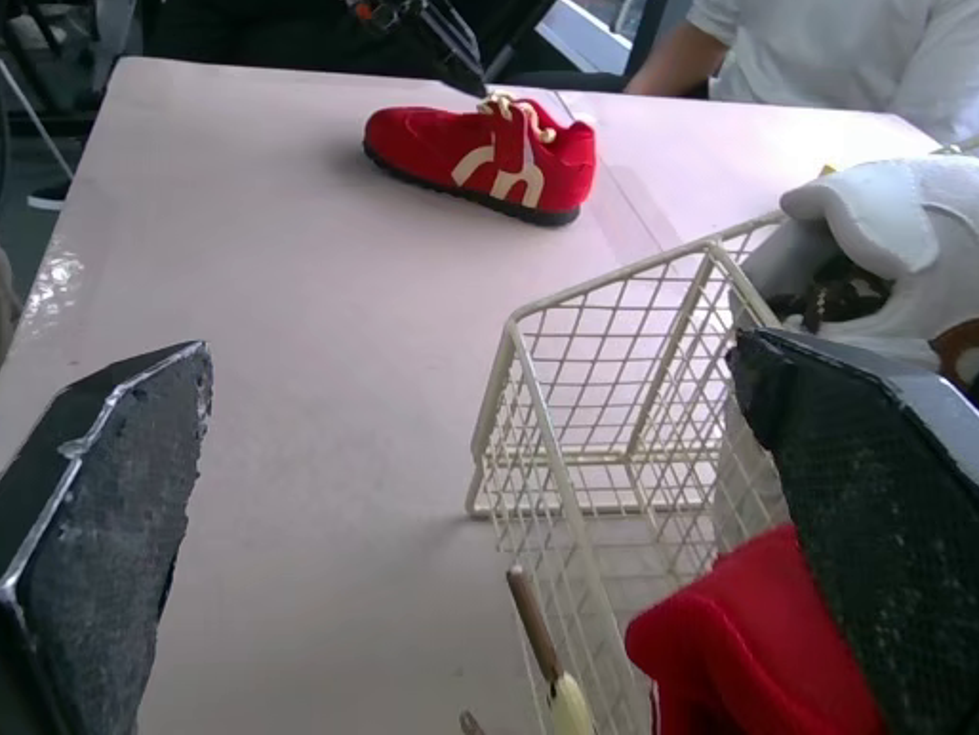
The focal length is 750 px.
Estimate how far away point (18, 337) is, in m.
0.362
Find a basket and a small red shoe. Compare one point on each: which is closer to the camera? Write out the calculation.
Basket: pixel (604, 450), depth ≈ 33.6 cm
Small red shoe: pixel (503, 155), depth ≈ 48.8 cm
Compare the depths: 33.6 < 48.8
Closer to the camera: basket
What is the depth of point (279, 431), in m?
0.338
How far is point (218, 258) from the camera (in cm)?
42.8
